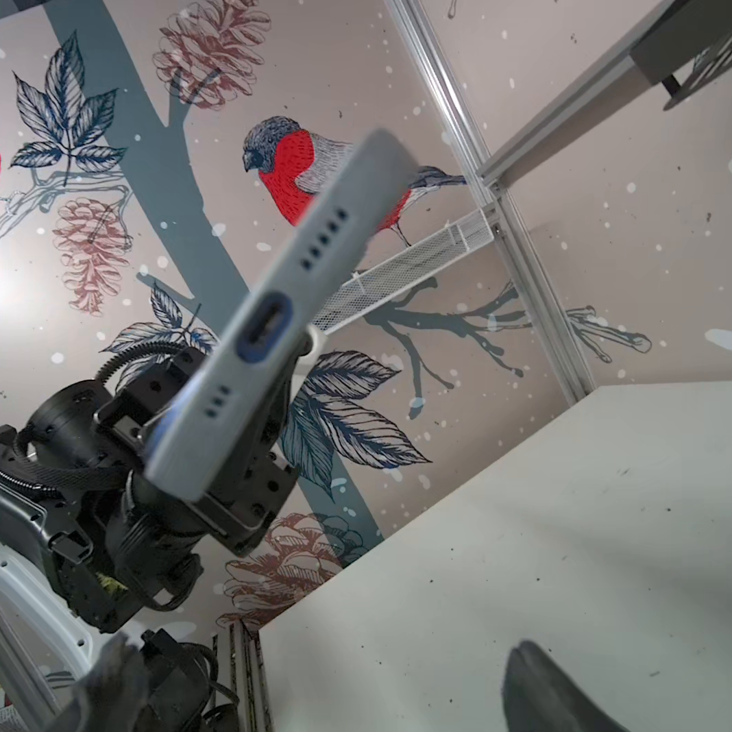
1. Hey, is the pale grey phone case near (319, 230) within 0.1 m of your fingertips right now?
Yes.
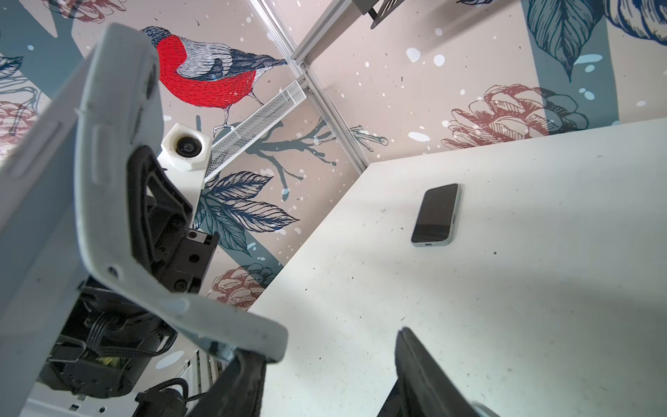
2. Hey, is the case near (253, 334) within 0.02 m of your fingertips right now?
No.
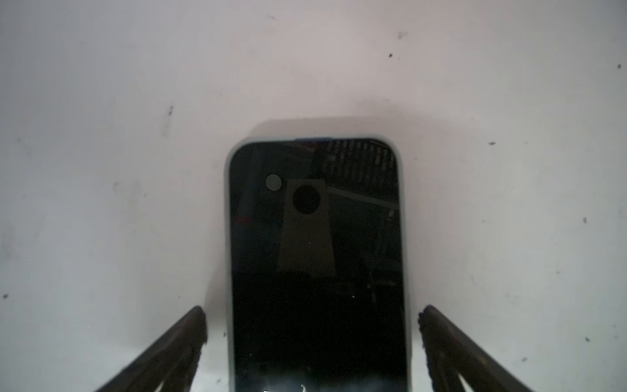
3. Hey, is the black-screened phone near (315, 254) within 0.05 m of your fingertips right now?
Yes.
